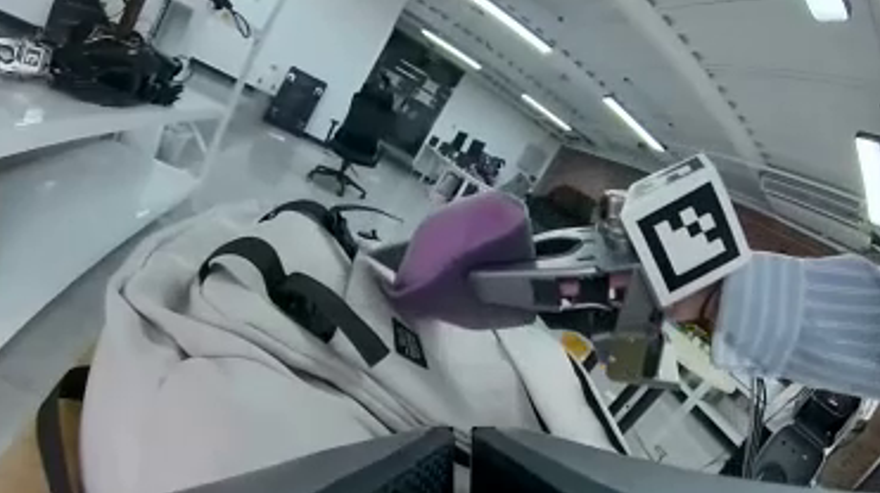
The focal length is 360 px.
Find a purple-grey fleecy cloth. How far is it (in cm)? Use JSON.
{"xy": [477, 233], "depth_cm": 27.1}
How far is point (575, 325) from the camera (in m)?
0.275
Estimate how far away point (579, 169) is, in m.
5.178
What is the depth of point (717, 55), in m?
2.434
